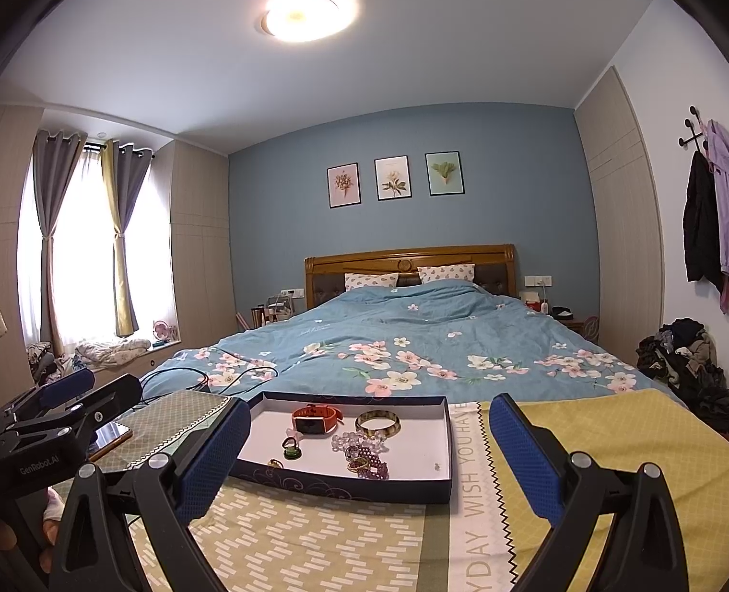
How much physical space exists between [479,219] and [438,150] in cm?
70.9

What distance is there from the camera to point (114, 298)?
1870mm

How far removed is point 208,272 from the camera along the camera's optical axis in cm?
263.2

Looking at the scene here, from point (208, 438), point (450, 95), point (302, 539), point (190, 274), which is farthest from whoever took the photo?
point (190, 274)

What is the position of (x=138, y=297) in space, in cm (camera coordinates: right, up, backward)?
(-203.1, 3.0, -208.4)

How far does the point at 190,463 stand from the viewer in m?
0.06

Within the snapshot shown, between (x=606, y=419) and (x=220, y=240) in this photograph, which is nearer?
(x=606, y=419)

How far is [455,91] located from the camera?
6.641ft

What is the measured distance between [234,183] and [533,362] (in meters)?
3.22

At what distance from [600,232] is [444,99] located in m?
1.81

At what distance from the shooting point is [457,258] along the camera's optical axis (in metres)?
2.27

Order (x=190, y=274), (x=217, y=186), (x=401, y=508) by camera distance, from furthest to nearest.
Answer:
1. (x=217, y=186)
2. (x=190, y=274)
3. (x=401, y=508)

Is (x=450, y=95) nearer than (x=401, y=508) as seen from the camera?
No

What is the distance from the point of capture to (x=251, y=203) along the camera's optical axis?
2848 millimetres

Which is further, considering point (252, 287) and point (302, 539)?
point (252, 287)

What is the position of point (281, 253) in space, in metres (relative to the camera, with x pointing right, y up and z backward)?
(-0.814, 0.420, -2.797)

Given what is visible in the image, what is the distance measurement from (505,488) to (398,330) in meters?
1.00

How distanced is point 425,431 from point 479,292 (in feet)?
5.77

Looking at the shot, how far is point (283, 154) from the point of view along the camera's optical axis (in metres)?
2.70

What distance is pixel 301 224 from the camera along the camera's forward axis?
2.71m

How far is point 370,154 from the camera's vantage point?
247.0 centimetres

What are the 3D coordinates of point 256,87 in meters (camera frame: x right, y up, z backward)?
(-0.838, 1.651, -1.775)

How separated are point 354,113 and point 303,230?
4.136 ft
